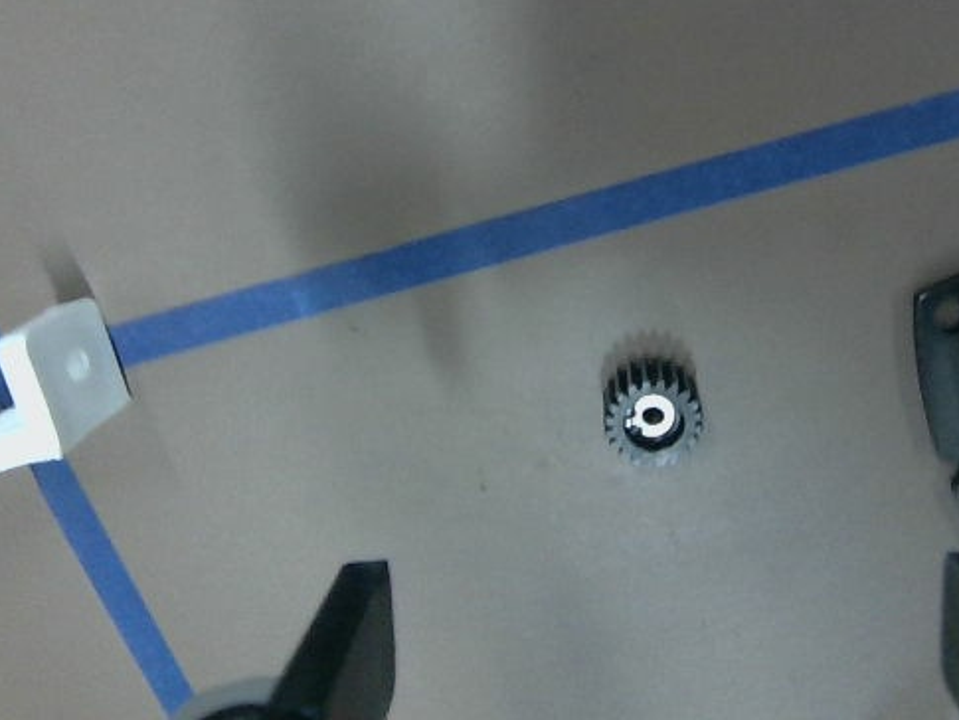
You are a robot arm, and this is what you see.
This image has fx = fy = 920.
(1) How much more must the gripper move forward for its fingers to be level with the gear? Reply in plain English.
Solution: The forward distance from the fingertips along the gripper's pointing direction to the gear is 4.6 cm.
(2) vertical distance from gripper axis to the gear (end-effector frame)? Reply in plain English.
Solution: In the end effector frame, the vertical misalignment between the approach axis and the gear is 1.5 cm up.
